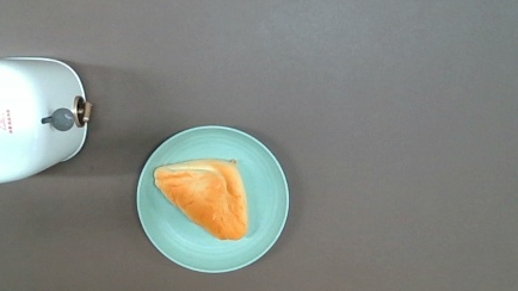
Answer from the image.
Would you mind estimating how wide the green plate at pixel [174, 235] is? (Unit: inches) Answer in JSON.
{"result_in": 7.8}
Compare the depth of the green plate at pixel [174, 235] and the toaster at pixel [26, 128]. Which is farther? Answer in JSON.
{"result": "green plate"}
